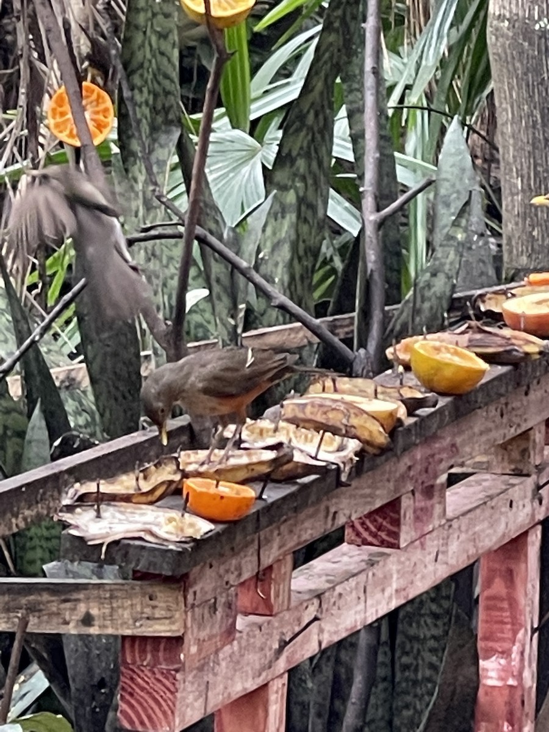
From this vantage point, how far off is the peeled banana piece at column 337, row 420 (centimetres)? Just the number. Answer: 203.7
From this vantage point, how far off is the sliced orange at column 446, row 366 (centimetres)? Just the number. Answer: 218.9
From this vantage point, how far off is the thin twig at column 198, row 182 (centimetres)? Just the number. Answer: 236.5
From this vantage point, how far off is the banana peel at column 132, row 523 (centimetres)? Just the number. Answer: 180.5
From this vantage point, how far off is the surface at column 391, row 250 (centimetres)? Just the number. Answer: 300.5
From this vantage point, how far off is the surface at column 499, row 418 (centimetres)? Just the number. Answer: 237.5
